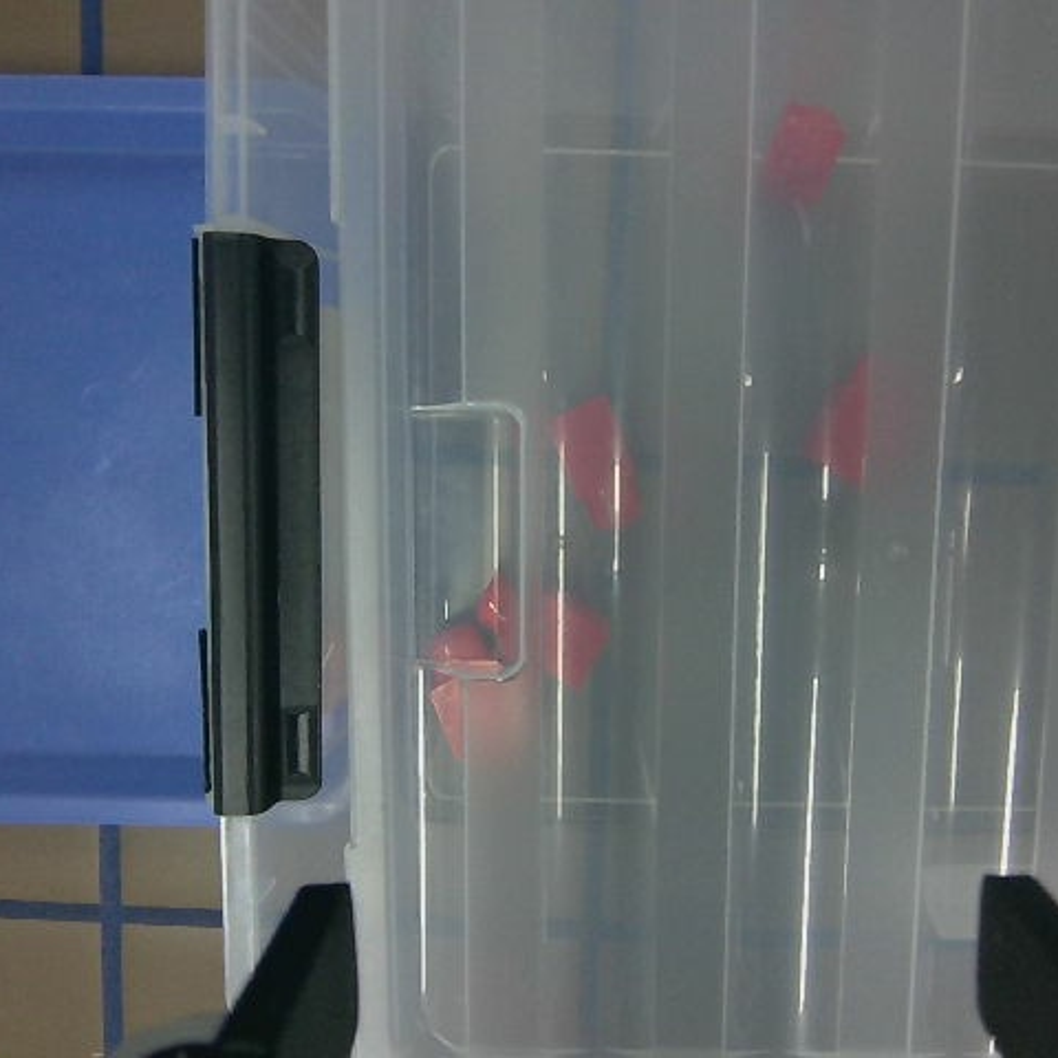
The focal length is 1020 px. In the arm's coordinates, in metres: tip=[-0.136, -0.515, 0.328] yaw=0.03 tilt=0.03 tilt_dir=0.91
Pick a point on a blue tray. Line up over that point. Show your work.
Blue tray: pixel (34, 199)
Going straight down, the gripper lands at: (602, 591)
Error right in the picture ≈ -0.251 m
Error up in the picture ≈ 0.185 m
Picture right, in the arm's axes = (cos(yaw), sin(yaw)) = (cos(0.03), sin(0.03)) = (1.000, 0.030)
Picture up, in the arm's axes = (-sin(yaw), cos(yaw)) = (-0.030, 1.000)
Move = error right × picture right + error up × picture up = -0.251 × (1.000, 0.030) + 0.185 × (-0.030, 1.000) = (-0.257, 0.177) m
Target = tip + move = (-0.136, -0.515) + (-0.257, 0.177) = (-0.393, -0.338) m
Length of the move = √((-0.257)² + 0.177²) = 0.312 m
Lined up to begin with (within 0.02 m)? 0.312 ≥ 0.02, so no
